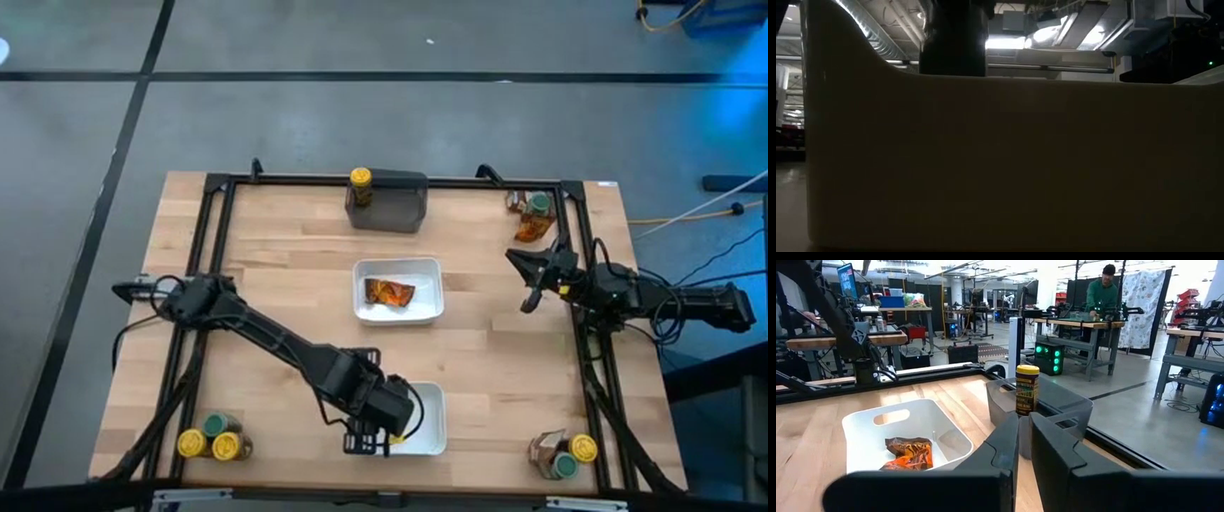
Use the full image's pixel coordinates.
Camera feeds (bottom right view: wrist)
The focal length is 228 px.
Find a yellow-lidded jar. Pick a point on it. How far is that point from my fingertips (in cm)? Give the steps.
Where the fingertips would meet: at (1020, 424), depth ≈ 10.9 cm
Yellow-lidded jar: at (1027, 389), depth ≈ 51.2 cm
Ahead = object depth − fingertip depth = 51.2 − 10.9 = 40.3 cm
Right of the fingertips ≈ 5.4 cm
Down from the fingertips ≈ -0.9 cm
Distance = √(ahead² + right² + down²) = √(40.3² + 5.4² + (-0.9)²) = 40.7 cm
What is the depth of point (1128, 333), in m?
4.532
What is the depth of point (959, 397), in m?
0.630
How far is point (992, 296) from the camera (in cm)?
513.9
